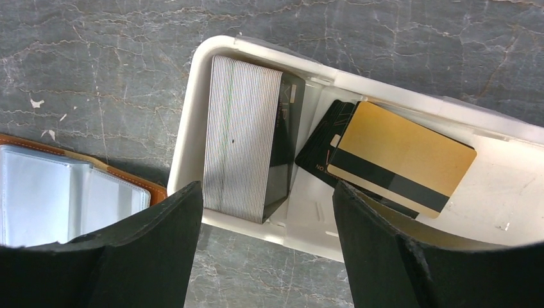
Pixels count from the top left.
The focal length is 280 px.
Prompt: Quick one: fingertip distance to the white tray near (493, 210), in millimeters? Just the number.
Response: 171

